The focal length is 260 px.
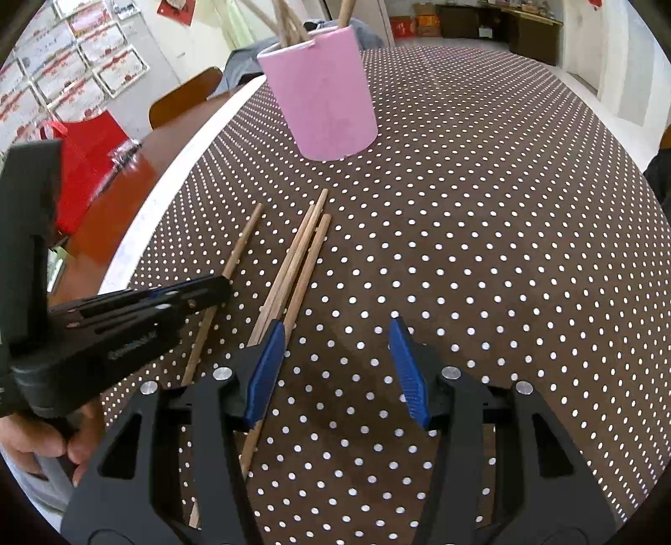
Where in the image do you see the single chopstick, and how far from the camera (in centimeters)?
(239,246), 19.5 centimeters

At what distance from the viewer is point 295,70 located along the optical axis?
14.8 centimetres

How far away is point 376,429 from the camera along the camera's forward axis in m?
0.108

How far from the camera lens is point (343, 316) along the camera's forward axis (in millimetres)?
147

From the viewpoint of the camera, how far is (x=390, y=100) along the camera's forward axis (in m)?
0.269

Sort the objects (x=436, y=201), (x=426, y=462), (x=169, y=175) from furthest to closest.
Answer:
(x=169, y=175) → (x=436, y=201) → (x=426, y=462)

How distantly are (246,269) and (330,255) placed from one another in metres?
0.064

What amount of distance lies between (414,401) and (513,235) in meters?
0.130

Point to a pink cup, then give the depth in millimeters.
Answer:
(325,92), 166 millimeters

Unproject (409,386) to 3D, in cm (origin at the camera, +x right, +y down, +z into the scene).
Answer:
(2.7, 4.4, 8.1)

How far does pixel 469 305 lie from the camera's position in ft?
0.423

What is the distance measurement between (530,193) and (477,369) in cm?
13.8

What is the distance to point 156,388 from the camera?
0.062m

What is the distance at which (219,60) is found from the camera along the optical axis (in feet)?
4.460

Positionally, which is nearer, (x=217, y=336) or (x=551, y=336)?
(x=551, y=336)

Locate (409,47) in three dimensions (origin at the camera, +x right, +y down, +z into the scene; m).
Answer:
(0.161, -0.455, 0.398)

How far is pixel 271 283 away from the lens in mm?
172

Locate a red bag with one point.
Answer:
[84, 164]

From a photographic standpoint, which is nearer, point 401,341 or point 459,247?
point 401,341

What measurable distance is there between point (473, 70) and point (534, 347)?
413 millimetres
